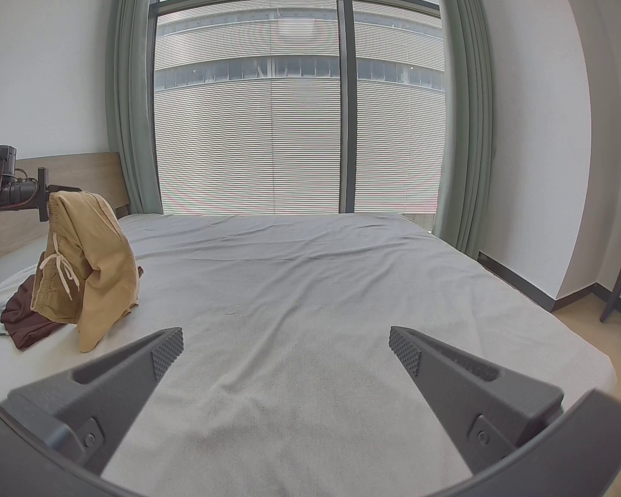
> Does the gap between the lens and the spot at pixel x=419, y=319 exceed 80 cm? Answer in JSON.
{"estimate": false}
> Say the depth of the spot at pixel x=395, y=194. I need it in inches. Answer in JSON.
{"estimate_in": 60.3}
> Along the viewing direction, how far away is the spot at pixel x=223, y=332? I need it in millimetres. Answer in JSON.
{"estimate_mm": 483}
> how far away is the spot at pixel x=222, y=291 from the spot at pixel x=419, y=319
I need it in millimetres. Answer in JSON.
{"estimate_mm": 539}
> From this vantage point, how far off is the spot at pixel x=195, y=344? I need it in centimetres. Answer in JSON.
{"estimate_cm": 44.2}
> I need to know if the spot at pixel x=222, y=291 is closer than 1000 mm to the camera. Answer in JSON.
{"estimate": true}
